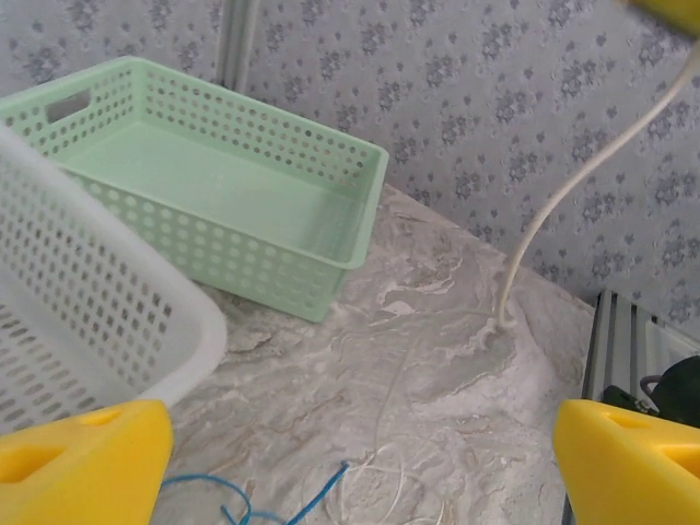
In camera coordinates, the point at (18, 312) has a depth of 30.5 cm.
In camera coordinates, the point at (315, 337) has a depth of 38.5 cm.
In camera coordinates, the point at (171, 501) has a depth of 25.4 cm.
